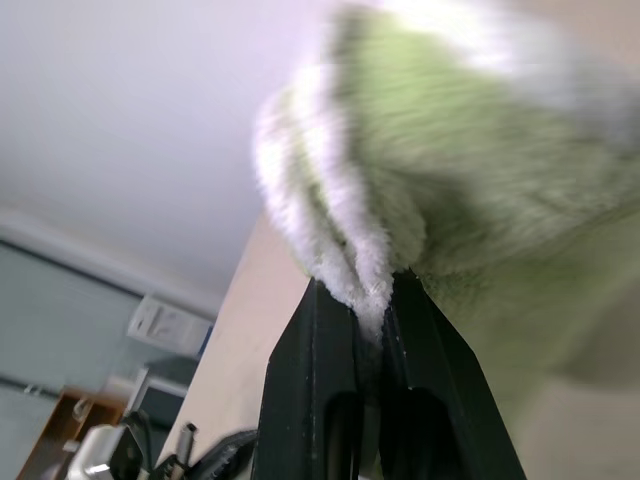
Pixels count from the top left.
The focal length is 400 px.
Need depth of the surface at x=358, y=255 from the camera. Answer in inches.
around 2.8 inches

Straight-line distance, the surface at x=312, y=303 to the surface at x=206, y=461? Answer in inches.
around 11.7 inches

depth from camera for the surface at x=206, y=461
Answer in inches.
around 12.0 inches

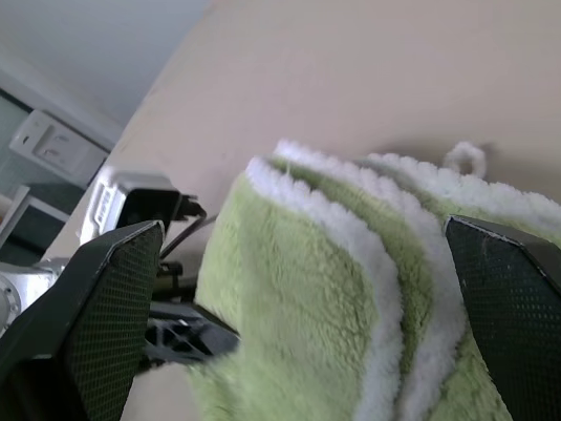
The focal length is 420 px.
Need depth of the surface at x=491, y=132 from the camera. Answer in inches.
around 6.8 inches

Straight-line distance, the surface at x=491, y=132 to the surface at x=273, y=197? Answer in inches.
around 3.8 inches

depth from camera for the surface at x=273, y=197
Answer in inches.
around 5.9 inches

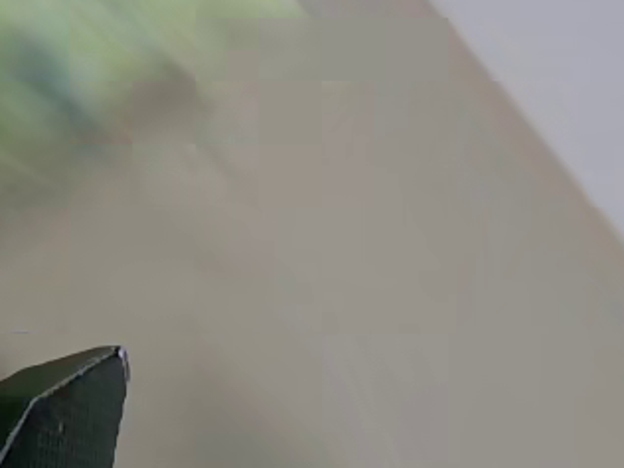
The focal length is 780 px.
Need depth of the surface at x=230, y=192 from the camera. Answer in inches.
around 9.0 inches

Straight-line distance, the surface at x=224, y=143 to the surface at x=40, y=467? Answer in inches.
around 6.7 inches

depth from camera for the surface at x=224, y=143
Answer in inches.
around 9.3 inches

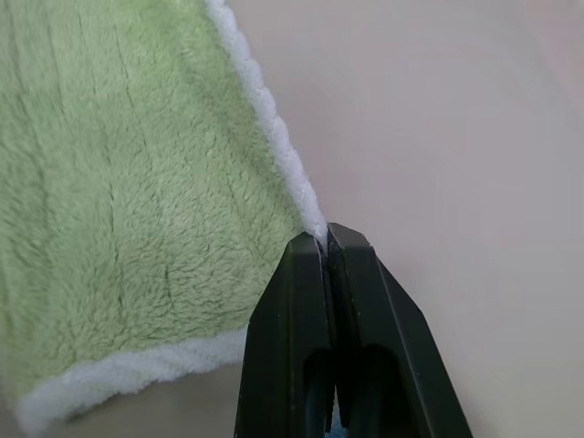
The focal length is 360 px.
Need depth of the surface at x=76, y=237 from the camera. Answer in inches.
around 3.6 inches

Straight-line distance, the surface at x=265, y=110 to the surface at x=320, y=274? Answer in inches.
around 2.0 inches

depth from camera for the surface at x=320, y=274
Answer in inches.
around 2.7 inches

